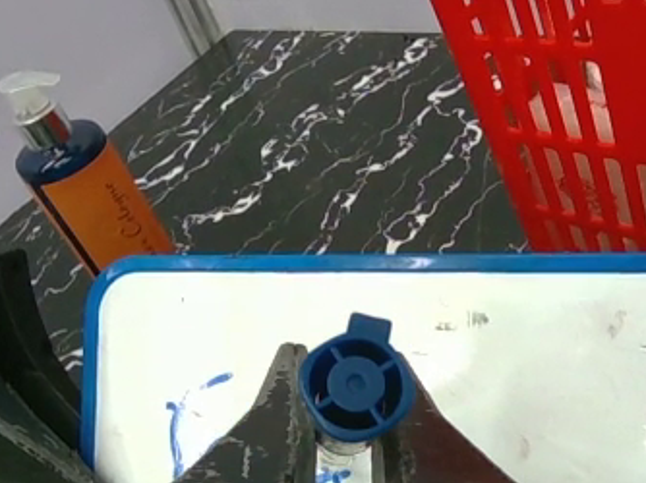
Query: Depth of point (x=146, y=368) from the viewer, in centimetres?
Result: 26.6cm
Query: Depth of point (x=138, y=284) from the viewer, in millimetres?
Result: 271mm
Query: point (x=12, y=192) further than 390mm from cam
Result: yes
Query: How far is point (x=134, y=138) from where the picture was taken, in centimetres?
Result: 75.2cm
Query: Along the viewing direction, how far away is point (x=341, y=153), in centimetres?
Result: 60.7cm
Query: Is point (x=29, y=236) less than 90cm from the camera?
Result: yes
